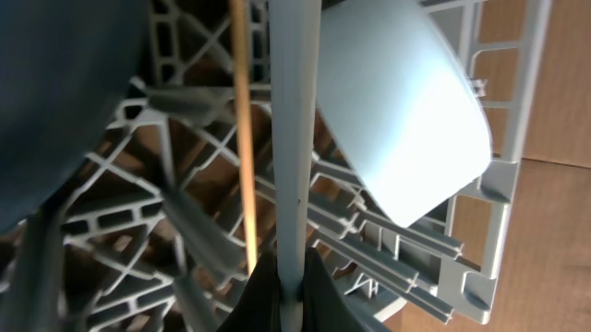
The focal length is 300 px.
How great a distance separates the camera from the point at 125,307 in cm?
15.4

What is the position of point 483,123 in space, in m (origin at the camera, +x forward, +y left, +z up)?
(0.113, -0.072, 0.016)

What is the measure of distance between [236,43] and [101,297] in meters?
0.144

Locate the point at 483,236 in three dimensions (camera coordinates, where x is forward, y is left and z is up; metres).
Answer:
(0.237, -0.152, -0.058)

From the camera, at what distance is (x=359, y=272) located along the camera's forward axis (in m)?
0.270

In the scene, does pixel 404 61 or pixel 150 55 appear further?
pixel 150 55

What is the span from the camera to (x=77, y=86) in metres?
0.072

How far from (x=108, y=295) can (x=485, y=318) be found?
0.902 feet

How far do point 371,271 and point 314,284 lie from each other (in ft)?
0.448

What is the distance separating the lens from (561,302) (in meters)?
0.236

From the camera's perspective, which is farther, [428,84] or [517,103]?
[517,103]

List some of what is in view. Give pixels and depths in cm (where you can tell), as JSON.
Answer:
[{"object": "wooden chopstick", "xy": [245, 138], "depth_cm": 16.5}, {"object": "light blue bowl", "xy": [397, 111], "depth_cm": 10.6}, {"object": "pale blue spoon", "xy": [294, 138]}]

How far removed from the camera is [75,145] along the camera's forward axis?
0.077 metres

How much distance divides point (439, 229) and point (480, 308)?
0.069 metres

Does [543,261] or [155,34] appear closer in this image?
[155,34]

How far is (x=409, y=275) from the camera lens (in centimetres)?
17.1

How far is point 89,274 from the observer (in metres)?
0.148

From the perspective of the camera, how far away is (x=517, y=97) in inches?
7.85
